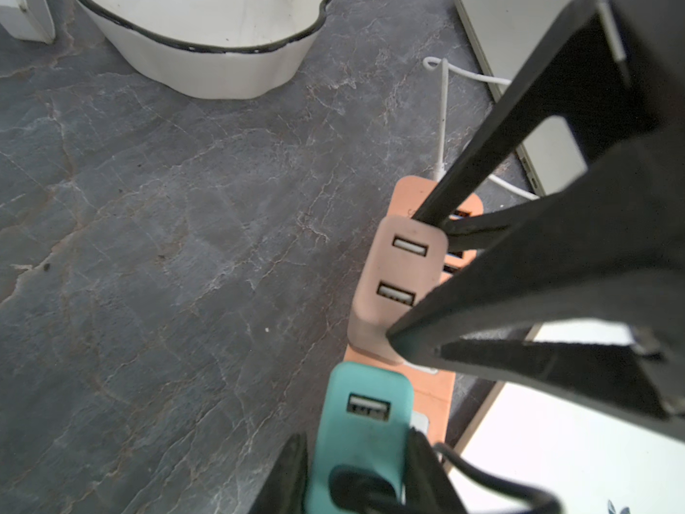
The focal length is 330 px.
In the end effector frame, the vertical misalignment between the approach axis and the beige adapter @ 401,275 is 4 centimeters up.
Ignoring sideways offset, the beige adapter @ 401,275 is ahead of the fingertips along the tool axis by 3 centimeters.
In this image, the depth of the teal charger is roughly 9 centimeters.
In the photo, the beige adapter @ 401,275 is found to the right of the gripper.
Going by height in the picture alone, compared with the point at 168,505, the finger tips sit higher.
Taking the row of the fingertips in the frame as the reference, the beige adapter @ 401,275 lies above it.
